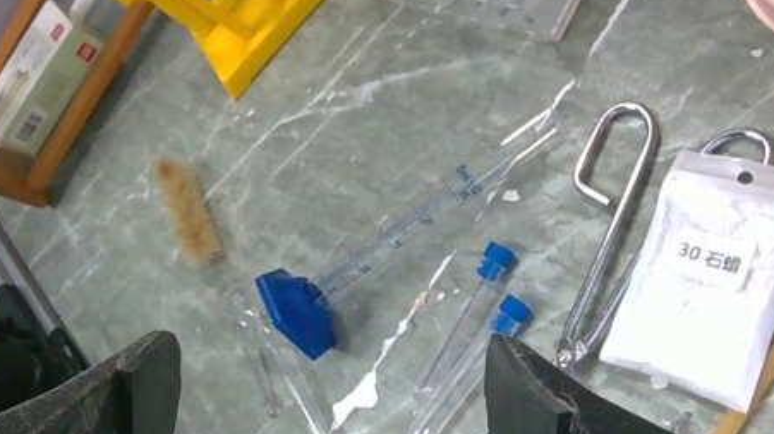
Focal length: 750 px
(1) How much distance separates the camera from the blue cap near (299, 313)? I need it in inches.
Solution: 14.7
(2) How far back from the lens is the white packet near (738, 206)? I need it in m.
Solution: 0.294
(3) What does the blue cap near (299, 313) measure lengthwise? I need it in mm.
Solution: 49
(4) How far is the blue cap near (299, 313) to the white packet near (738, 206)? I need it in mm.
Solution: 204
